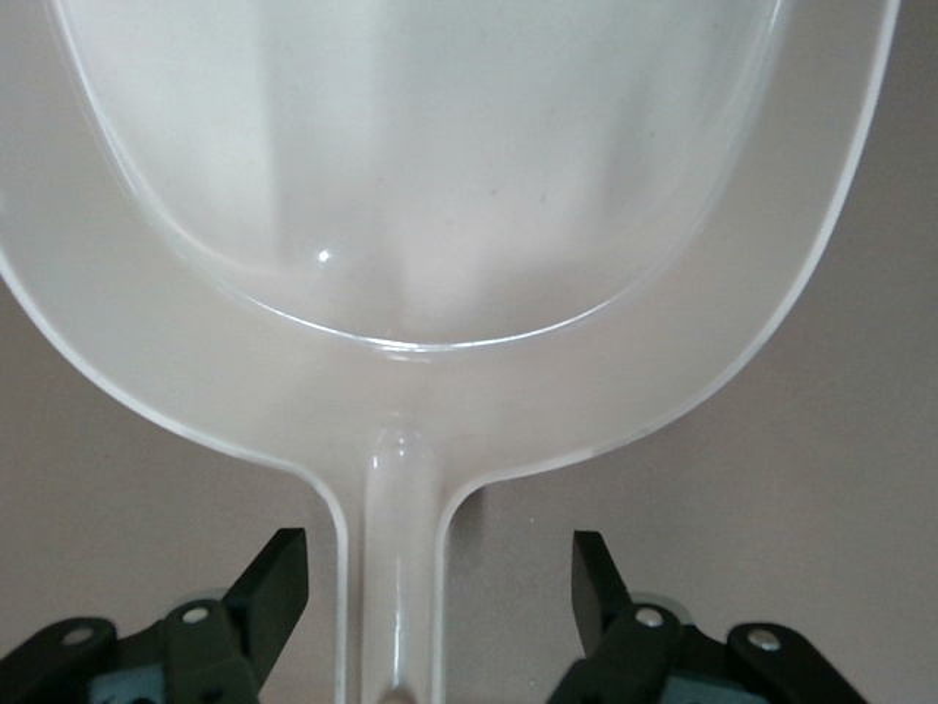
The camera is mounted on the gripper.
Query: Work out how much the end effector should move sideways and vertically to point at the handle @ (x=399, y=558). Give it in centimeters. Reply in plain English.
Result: Before approaching the handle @ (x=399, y=558), the arm must first move 1.1 cm to the left and 0.5 cm up.
